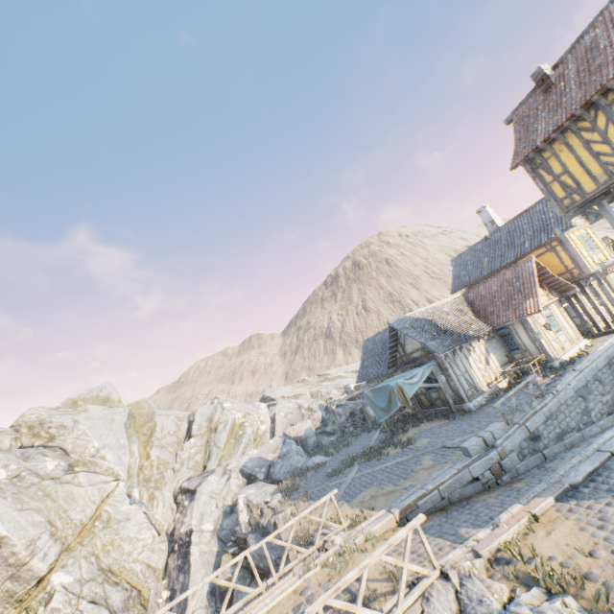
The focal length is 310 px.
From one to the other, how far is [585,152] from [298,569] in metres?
18.0

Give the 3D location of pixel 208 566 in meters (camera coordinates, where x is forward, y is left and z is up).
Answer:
(17.19, 5.51, -14.53)

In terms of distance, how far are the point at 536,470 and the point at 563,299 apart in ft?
50.8

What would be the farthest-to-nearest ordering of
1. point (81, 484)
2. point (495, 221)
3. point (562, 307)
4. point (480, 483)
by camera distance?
1. point (495, 221)
2. point (562, 307)
3. point (81, 484)
4. point (480, 483)

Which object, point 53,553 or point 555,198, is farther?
point 53,553

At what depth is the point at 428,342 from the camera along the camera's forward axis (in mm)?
18141

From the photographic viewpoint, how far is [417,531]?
654 centimetres

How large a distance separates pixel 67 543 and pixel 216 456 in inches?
359

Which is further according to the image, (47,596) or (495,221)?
(495,221)

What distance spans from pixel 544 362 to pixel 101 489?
27.9m

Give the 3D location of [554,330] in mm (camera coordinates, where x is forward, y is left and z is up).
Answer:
(18750, -15088, -1436)

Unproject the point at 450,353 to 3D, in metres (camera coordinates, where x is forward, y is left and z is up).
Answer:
(18.16, -8.48, -2.75)

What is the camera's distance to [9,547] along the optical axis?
15.3m

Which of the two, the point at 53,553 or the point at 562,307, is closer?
the point at 53,553

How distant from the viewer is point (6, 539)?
15414mm

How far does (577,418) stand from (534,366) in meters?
5.37

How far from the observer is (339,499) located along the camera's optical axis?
43.2 ft

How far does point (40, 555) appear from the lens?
15.7 metres

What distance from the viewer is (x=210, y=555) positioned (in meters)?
17.6

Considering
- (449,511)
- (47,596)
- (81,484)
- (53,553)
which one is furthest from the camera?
(81,484)

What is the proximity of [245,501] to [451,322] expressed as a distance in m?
16.5

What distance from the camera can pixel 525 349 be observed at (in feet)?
61.3

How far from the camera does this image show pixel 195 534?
18.5 metres
